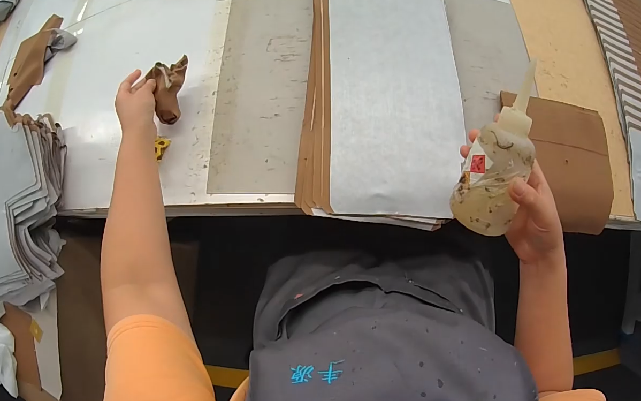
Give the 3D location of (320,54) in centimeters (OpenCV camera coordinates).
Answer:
(0.3, -20.4, 43.0)

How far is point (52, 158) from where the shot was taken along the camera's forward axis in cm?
42.7

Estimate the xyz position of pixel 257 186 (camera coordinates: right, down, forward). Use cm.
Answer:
(-8.3, -1.9, 43.4)

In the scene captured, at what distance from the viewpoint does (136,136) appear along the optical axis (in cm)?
35.5

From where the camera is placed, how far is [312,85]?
0.429 meters

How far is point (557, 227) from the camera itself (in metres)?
0.252

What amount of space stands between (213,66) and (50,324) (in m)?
0.587

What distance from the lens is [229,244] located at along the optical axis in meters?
1.694

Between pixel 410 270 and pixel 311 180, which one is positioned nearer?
pixel 311 180

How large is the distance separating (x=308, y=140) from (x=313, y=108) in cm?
4.6

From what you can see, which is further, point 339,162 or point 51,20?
point 51,20

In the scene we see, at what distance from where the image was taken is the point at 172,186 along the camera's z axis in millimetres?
448

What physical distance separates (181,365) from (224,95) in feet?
1.244

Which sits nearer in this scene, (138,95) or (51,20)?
(138,95)

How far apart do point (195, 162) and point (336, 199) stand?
0.212 metres

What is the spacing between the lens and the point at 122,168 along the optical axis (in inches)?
13.26

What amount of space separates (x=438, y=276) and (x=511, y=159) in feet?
0.896

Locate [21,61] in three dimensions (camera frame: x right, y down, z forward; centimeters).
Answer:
(-67.5, -35.6, 47.4)

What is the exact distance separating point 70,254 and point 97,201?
141mm

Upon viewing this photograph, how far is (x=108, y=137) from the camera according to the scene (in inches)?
18.80

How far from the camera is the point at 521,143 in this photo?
9.39 inches
